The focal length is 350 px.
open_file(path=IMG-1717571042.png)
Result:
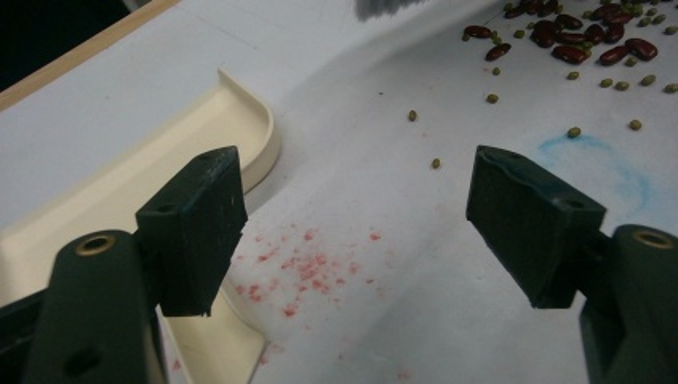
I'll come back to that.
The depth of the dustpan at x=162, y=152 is 22.6 centimeters.
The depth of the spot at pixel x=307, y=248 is 16.6 centimeters.
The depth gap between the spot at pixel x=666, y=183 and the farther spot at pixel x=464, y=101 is 4.9 centimeters.
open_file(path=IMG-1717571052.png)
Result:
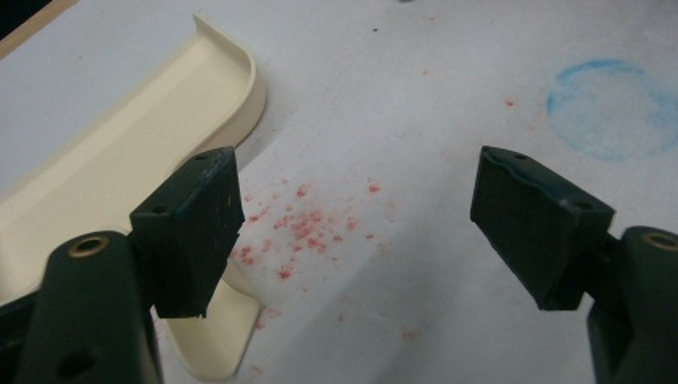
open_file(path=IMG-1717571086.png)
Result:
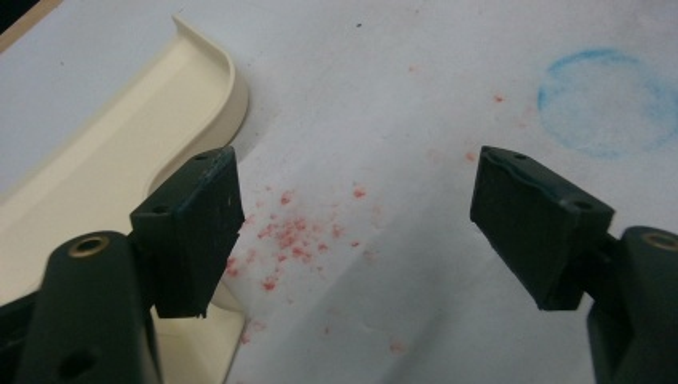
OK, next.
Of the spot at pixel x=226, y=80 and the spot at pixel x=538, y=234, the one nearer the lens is the spot at pixel x=538, y=234.
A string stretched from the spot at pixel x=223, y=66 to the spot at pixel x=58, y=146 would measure 12.0 centimeters.
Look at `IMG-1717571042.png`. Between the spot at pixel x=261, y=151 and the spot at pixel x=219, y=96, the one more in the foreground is the spot at pixel x=261, y=151.
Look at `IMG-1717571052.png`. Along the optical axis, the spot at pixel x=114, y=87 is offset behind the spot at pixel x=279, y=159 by 6.4 centimeters.
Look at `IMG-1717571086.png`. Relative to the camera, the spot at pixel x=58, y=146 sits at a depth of 21.1 centimeters.
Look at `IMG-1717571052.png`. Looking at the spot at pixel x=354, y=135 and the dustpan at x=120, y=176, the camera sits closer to the spot at pixel x=354, y=135.
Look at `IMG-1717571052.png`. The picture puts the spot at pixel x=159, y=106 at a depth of 20.7 centimeters.
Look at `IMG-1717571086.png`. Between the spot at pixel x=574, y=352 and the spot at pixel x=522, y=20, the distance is 13.5 centimeters.
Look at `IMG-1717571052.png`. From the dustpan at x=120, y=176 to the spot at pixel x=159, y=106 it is 4.8 centimeters.
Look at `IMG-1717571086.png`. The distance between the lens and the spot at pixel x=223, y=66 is 18.5 centimeters.
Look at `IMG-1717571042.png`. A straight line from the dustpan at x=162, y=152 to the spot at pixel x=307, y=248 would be 12.8 centimeters long.
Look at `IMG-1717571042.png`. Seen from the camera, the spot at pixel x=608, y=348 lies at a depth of 6.5 centimeters.
